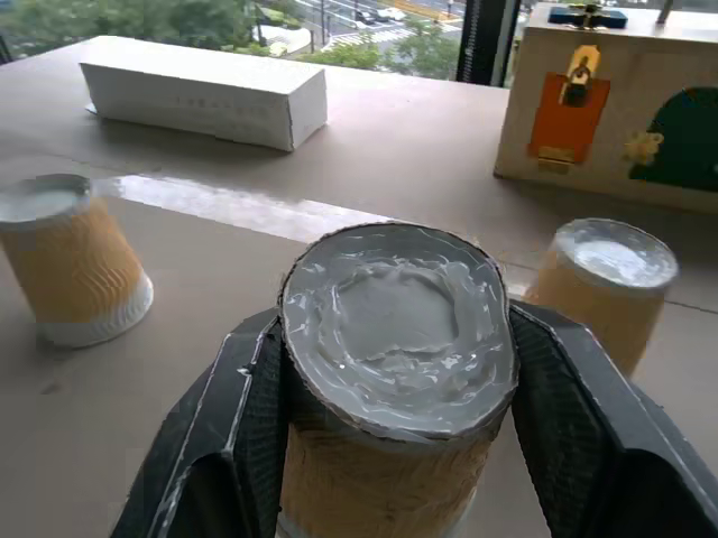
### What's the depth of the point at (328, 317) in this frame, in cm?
9.0 cm.

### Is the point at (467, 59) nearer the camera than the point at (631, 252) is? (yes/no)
No.

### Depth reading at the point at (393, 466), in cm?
7.8 cm.

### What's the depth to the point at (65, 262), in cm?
23.7 cm.

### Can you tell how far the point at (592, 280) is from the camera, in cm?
19.4 cm.

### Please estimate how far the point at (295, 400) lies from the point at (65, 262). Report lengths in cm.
21.3 cm.

